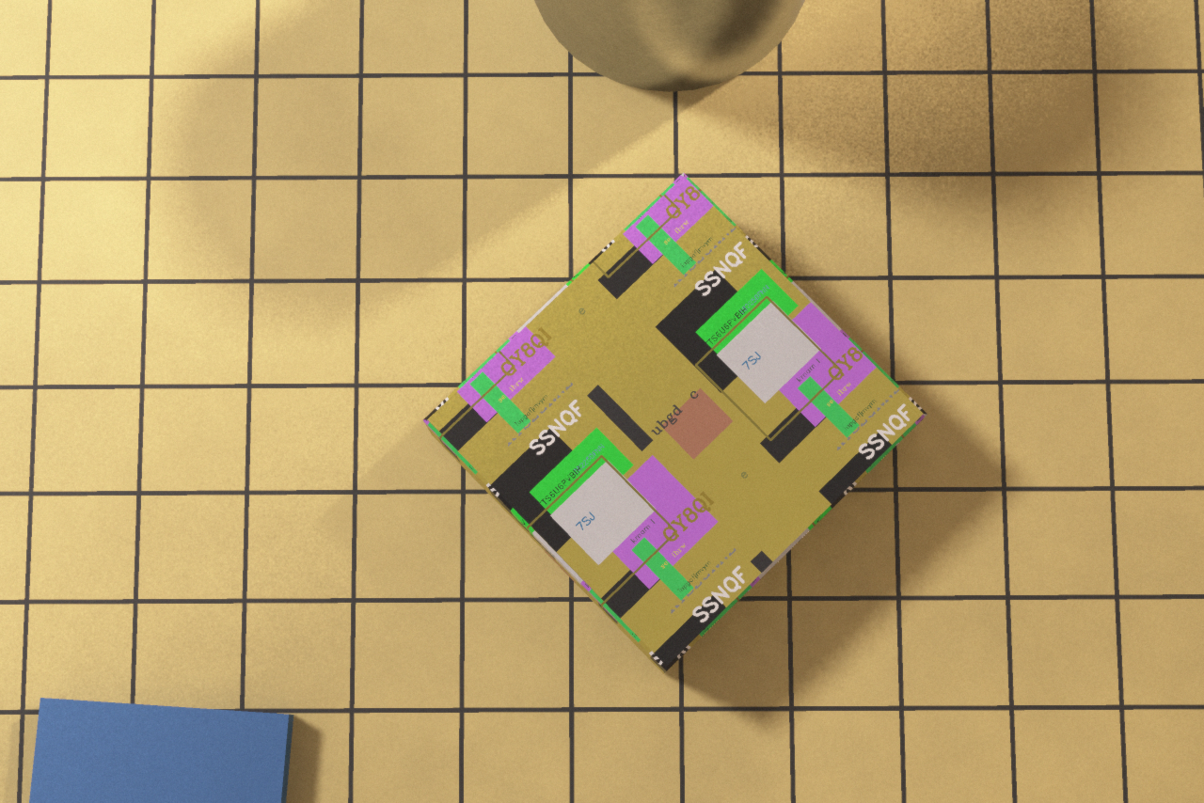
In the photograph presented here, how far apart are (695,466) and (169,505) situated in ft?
0.428

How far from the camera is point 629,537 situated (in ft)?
1.583

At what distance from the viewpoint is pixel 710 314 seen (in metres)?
0.491

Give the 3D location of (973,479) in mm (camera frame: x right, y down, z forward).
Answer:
(91, 19, 511)

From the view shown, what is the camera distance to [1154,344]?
0.516 metres

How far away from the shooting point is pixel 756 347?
19.27 inches

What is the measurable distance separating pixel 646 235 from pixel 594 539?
2.87 inches

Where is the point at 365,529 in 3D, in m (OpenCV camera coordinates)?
(-0.058, 0.031, 0.510)

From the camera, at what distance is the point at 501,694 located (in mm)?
504

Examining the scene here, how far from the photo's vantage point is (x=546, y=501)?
0.484 meters

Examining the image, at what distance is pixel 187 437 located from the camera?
0.514 m

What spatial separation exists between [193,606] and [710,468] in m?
0.131

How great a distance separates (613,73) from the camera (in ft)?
1.713

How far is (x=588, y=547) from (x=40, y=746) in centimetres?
13.9

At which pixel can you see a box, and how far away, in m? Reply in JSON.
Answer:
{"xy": [673, 421], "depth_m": 0.487}

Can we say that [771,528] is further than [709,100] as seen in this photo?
No
